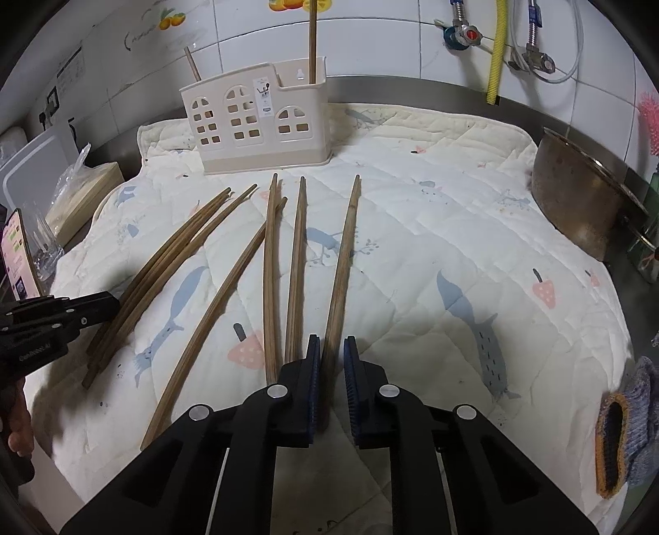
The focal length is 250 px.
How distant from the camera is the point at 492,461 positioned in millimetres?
44

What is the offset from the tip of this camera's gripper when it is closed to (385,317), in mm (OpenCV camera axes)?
(32, -15, 14)

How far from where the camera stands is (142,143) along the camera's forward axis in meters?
0.359

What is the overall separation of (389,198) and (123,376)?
0.883ft

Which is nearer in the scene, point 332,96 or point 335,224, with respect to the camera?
point 335,224

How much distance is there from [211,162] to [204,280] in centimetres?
23.0

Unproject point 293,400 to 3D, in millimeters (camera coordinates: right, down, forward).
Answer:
(-11, 38, 74)

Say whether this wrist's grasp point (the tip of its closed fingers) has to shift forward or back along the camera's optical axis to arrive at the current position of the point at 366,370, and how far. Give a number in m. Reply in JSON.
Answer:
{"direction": "back", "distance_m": 0.039}

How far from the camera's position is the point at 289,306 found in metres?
0.150

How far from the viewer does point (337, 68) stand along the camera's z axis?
29.8 centimetres

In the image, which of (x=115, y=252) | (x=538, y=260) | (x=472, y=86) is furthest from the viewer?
(x=472, y=86)

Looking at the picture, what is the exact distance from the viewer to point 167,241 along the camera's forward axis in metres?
0.209

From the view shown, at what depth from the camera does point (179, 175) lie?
338mm

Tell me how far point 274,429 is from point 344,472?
0.055m

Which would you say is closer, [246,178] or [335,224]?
[335,224]

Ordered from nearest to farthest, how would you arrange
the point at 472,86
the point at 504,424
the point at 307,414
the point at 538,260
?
the point at 307,414
the point at 504,424
the point at 538,260
the point at 472,86

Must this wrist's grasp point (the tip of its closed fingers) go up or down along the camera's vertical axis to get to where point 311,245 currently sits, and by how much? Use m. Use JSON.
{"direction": "up", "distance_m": 0.062}

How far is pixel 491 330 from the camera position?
128mm

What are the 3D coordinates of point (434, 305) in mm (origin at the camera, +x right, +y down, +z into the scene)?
(65, 16, 145)

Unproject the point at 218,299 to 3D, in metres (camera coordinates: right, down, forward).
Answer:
(-0.074, 0.013, 0.158)

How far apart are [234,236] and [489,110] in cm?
42.3

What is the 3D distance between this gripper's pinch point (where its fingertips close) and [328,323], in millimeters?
18

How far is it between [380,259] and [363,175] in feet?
0.465

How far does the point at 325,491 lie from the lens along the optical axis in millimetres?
82

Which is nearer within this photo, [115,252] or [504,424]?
[504,424]

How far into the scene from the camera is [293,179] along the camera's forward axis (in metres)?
0.272

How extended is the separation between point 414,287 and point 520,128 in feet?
1.312
